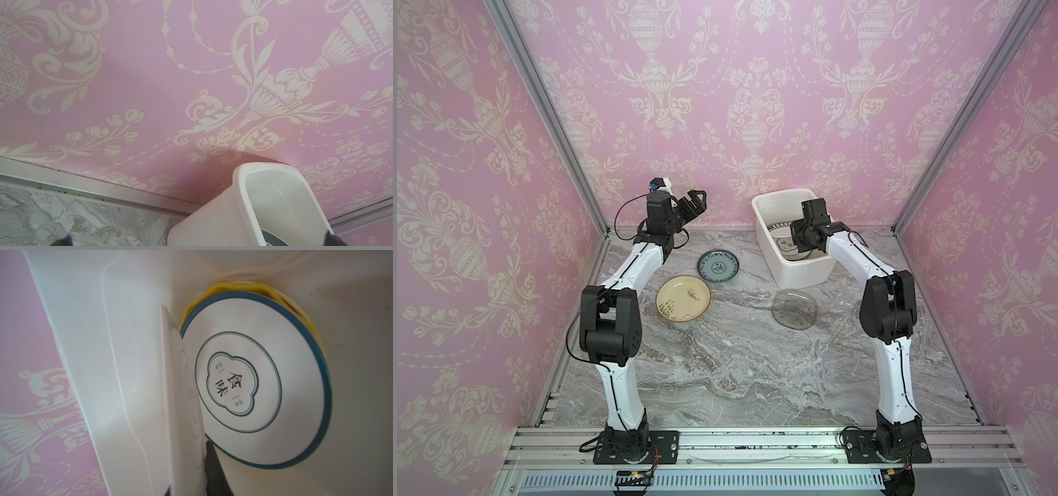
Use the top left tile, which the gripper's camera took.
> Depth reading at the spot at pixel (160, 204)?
46.6cm
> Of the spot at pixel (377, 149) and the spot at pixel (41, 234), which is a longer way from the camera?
the spot at pixel (377, 149)
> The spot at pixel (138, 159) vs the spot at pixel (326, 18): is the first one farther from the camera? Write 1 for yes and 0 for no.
1
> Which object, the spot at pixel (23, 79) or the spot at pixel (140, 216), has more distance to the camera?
the spot at pixel (140, 216)
